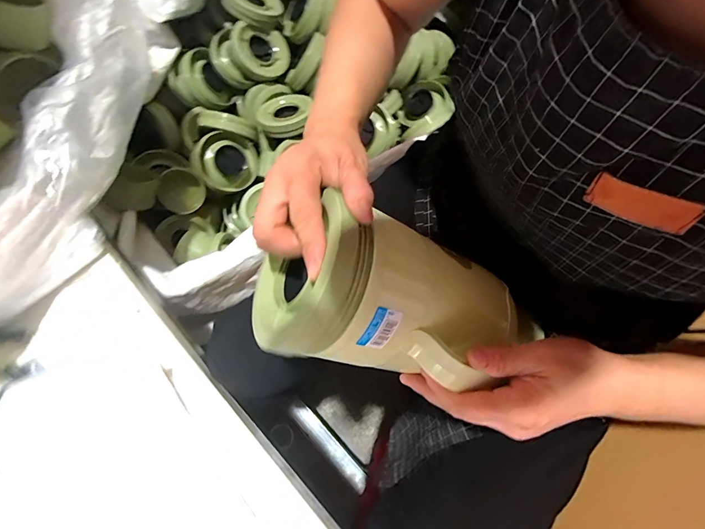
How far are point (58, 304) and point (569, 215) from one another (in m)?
0.568

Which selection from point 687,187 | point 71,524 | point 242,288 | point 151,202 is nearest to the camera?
point 687,187

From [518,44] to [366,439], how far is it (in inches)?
37.67

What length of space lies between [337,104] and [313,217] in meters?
0.139

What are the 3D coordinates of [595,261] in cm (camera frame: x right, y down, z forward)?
(18.1, -0.2, 26.5)

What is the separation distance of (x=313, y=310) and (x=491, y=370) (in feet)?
0.467

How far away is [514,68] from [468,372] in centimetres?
21.4

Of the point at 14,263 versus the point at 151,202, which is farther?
the point at 151,202

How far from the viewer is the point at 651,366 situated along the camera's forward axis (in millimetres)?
267

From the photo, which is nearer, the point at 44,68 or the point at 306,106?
the point at 44,68

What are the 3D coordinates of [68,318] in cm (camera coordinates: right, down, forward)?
(-35.6, 6.8, 44.6)

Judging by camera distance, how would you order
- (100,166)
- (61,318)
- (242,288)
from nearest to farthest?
(61,318) < (100,166) < (242,288)

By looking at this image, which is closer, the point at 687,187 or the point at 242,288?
the point at 687,187

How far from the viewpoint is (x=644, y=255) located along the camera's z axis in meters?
0.230

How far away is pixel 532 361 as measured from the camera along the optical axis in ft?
0.870

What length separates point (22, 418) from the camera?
386 millimetres

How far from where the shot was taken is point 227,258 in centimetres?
56.4

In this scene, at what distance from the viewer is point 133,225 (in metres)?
0.723

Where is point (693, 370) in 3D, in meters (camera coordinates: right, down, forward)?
(0.247, 0.077, 0.258)

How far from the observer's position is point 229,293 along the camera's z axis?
0.613m

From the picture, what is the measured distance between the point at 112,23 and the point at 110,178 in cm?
25.9

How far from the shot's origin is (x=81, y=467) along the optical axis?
0.394m

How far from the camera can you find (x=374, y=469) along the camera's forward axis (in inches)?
31.16
